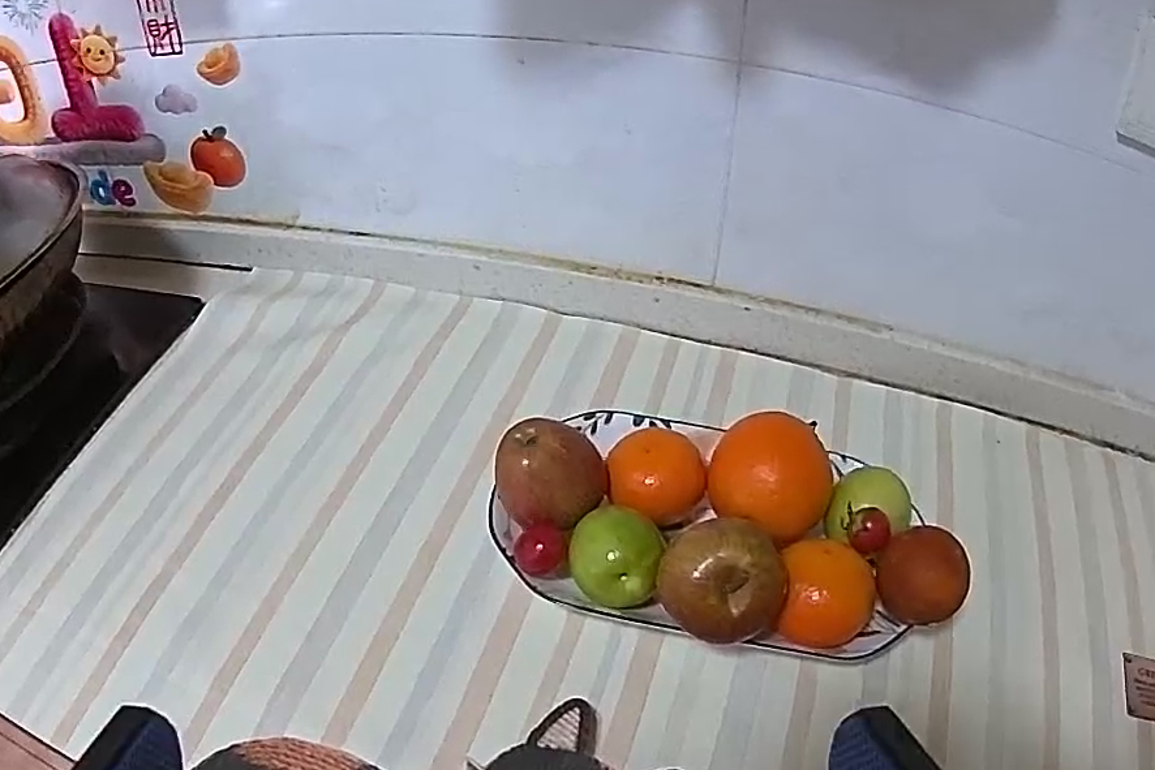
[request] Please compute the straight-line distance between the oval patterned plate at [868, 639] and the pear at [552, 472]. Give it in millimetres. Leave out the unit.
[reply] 205
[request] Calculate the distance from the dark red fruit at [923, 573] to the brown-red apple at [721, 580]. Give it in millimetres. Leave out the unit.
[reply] 117
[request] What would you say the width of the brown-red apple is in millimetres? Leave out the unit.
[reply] 67
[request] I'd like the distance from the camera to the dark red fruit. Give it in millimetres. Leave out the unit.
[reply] 384
